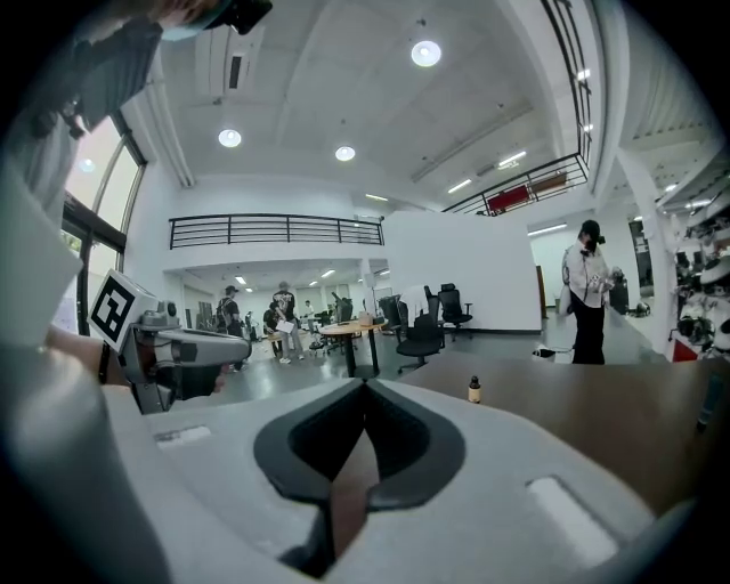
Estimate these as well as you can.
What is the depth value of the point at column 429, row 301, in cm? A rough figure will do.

Roughly 216 cm.

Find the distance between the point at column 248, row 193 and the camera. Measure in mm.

The depth is 3659 mm.

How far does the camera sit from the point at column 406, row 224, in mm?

Roughly 4418 mm from the viewpoint.

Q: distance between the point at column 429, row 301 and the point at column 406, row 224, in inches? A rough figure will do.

My estimate is 120 in.

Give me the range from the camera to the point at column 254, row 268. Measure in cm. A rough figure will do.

I'd say 415 cm.

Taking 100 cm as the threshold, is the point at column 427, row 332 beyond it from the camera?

yes

